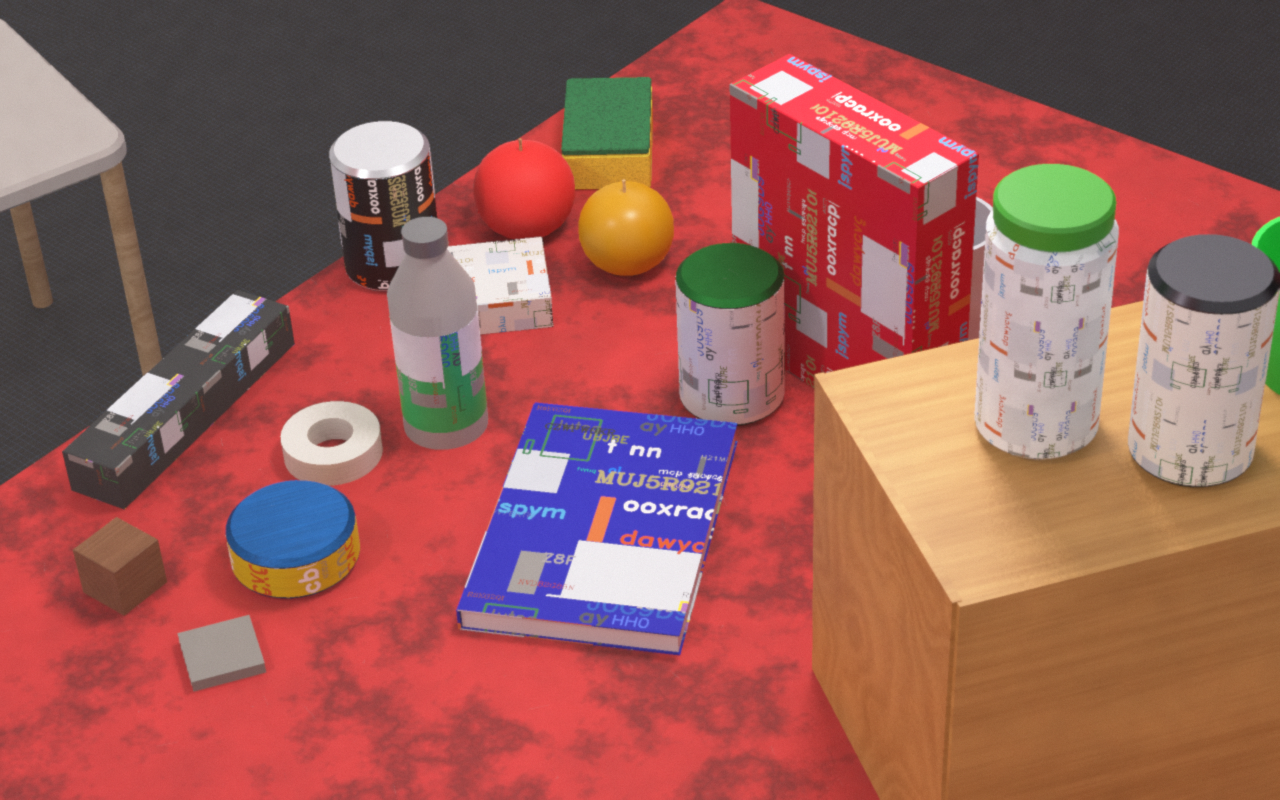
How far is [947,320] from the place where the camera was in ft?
5.367

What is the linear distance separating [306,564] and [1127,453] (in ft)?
1.788

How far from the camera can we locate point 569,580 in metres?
1.563

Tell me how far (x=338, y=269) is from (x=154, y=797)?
0.536 meters

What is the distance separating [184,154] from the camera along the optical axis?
3.745 metres

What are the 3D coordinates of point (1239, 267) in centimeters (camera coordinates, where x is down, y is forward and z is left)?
(-6.7, 123.0, -30.2)

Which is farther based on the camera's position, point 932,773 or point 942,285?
point 942,285

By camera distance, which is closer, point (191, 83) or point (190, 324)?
point (190, 324)

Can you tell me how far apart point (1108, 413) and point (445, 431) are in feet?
1.723

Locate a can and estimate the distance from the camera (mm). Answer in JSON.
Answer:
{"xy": [1202, 359], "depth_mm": 1227}

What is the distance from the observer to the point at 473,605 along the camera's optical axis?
1548mm

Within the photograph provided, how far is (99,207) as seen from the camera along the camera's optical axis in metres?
3.641

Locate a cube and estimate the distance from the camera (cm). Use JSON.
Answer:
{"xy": [120, 566], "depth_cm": 155.8}

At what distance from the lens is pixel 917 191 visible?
154.4 cm

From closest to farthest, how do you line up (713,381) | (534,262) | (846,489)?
(846,489)
(713,381)
(534,262)

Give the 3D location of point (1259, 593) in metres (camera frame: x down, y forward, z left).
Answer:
(0.102, 1.287, -0.327)

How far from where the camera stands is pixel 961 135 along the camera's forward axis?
1.980 metres

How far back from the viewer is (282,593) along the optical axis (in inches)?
62.08

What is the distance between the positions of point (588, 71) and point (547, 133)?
6.258 ft
